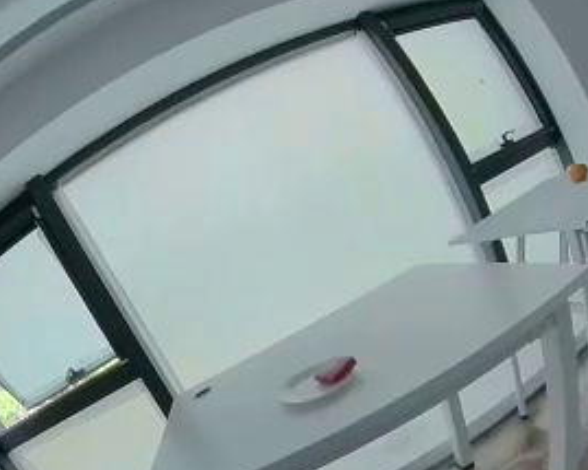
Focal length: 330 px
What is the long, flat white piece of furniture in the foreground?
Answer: It is a white table.
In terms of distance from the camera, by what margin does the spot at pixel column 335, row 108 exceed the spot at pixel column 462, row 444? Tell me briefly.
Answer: 0.48 metres, approximately.
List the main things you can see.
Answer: Tables, a plate, a red object, a round orange object, windows
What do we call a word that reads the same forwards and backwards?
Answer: It is called a palindrome.
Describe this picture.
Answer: A tilted view of a bright room shows white tables in front of dark-framed windows, with a small red object on a white plate and a round orange object on the table farther back.
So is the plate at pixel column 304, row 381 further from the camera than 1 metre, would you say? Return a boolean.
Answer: false
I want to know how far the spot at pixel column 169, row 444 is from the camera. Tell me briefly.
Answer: Depth: 0.55 metres.
